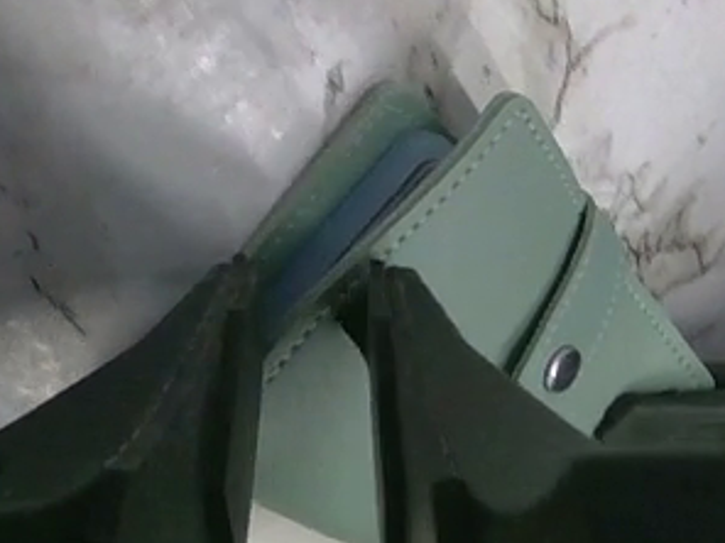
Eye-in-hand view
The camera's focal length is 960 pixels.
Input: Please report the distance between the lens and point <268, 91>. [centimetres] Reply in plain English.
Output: It's 14.6cm away.
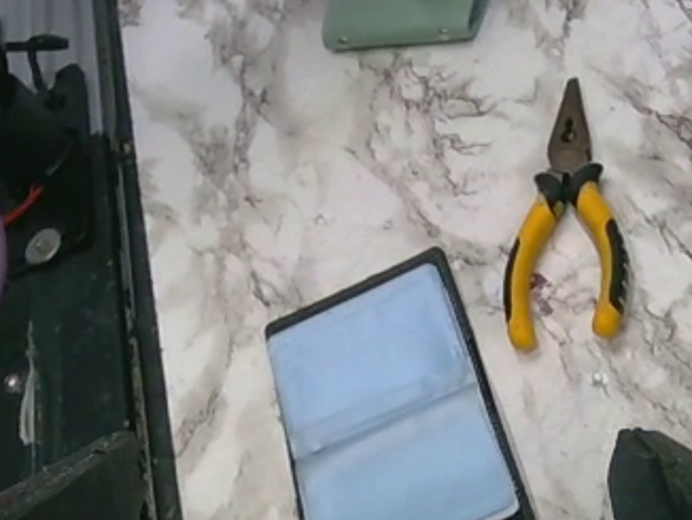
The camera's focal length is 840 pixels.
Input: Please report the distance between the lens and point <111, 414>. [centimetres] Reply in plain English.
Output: It's 47.6cm away.
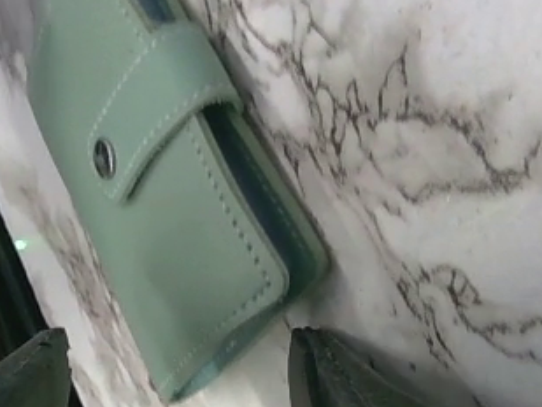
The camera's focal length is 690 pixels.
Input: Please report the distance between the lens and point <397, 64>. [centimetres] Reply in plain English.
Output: It's 12.1cm away.
